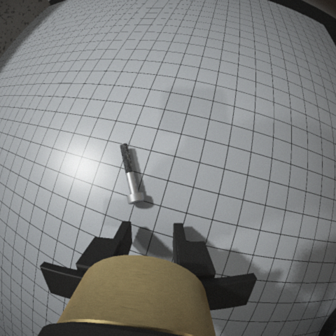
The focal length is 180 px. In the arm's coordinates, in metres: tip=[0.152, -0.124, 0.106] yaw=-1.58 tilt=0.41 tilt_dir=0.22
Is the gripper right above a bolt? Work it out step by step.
Bolt: pixel (130, 177)
Spot straight below the gripper: (153, 232)
Offset right in the picture ≈ -0.020 m
Offset up in the picture ≈ 0.047 m
Picture right, in the arm's axes = (cos(yaw), sin(yaw)) = (cos(-1.58), sin(-1.58)) = (-0.009, -1.000)
Picture up, in the arm's axes = (-sin(yaw), cos(yaw)) = (1.000, -0.009)
Move = offset right × picture right + offset up × picture up = -0.020 × (-0.009, -1.000) + 0.047 × (1.000, -0.009) = (0.047, 0.020) m
Target = tip + move = (0.152, -0.124) + (0.047, 0.020) = (0.199, -0.104) m
Length of the move = √(0.047² + 0.020²) = 0.051 m
Lined up (within 0.02 m)? 0.051 ≥ 0.02, so no
